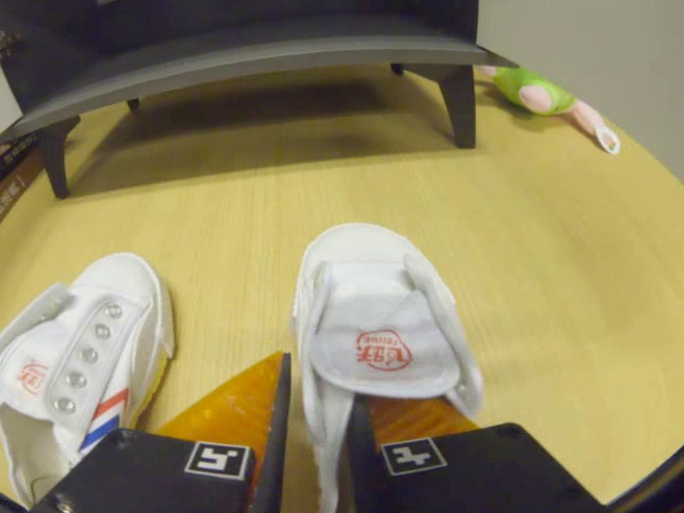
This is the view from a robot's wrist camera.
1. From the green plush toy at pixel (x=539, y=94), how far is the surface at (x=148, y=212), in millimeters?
Estimated: 442 millimeters.
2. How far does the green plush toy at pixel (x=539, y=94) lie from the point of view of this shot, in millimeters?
Its depth is about 299 millimeters.
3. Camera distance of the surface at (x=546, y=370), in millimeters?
Its depth is about 159 millimeters.
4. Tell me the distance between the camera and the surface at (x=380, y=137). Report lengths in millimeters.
The surface at (x=380, y=137) sits about 311 millimeters away.
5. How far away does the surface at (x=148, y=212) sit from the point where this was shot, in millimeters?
Approximately 246 millimeters.
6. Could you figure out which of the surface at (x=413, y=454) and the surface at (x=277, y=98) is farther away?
The surface at (x=277, y=98) lies farther out.
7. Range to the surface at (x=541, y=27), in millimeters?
149 millimeters, roughly.
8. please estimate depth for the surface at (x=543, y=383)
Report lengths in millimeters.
154 millimeters, roughly.
